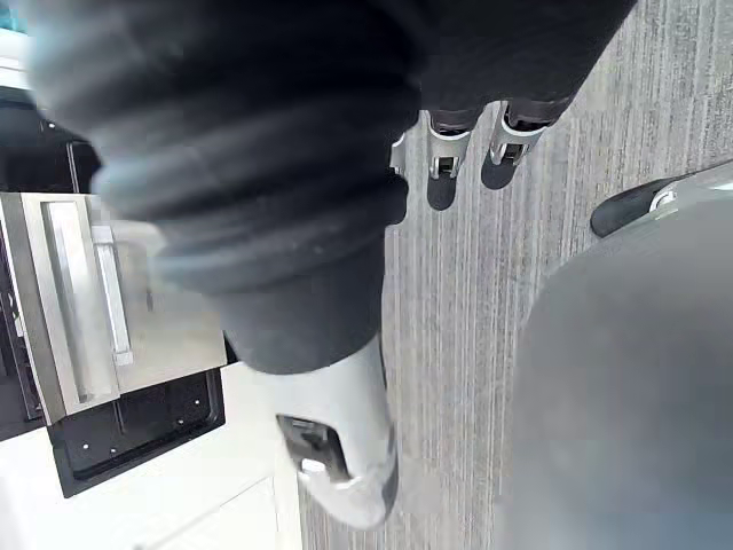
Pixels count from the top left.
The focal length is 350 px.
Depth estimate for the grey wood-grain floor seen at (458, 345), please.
676 mm.
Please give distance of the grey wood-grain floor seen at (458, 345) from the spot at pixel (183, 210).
671 mm.
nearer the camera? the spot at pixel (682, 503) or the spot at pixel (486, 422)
The spot at pixel (682, 503).
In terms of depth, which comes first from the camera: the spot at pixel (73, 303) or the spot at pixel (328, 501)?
The spot at pixel (328, 501).
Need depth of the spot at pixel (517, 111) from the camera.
124 mm.
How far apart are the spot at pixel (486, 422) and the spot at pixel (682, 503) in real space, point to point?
623 mm.
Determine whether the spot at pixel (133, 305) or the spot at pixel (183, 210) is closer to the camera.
The spot at pixel (183, 210).
